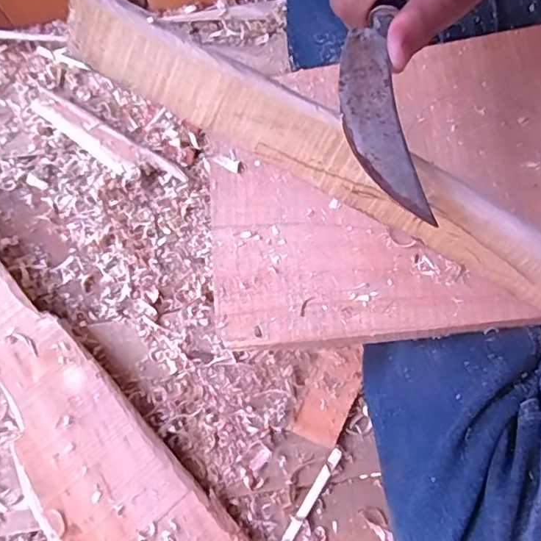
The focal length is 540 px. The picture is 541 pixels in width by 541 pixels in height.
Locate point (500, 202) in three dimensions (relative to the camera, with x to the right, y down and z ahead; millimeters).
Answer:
(147, -43, 330)

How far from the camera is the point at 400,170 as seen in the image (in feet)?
0.662

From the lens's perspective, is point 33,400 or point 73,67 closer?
point 33,400

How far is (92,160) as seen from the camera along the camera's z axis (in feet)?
1.908

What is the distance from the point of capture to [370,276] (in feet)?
1.117

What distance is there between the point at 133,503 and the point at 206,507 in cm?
6.1

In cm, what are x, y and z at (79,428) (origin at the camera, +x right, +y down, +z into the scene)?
(-16.4, 13.7, 49.0)

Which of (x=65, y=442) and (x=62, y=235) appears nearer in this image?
(x=65, y=442)

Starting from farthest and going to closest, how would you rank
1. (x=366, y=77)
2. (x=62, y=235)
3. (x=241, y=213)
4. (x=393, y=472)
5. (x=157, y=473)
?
(x=62, y=235)
(x=157, y=473)
(x=241, y=213)
(x=393, y=472)
(x=366, y=77)

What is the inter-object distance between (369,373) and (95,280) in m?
0.306

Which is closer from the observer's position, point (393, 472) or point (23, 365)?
point (393, 472)

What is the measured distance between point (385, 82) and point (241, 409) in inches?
14.08

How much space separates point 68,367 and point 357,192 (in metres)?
0.364

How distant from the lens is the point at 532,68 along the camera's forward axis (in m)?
0.347

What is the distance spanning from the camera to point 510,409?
0.284 m

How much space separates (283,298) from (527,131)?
0.630 feet

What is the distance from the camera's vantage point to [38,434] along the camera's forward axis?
1.610ft

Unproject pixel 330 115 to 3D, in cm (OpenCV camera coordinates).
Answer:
(2.5, -6.2, 21.7)

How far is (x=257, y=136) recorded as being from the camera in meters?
0.223

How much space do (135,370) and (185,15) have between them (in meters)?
0.377

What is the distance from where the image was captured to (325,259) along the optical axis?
353mm

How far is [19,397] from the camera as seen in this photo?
499 mm

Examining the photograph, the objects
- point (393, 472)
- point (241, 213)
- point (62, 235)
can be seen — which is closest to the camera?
point (393, 472)
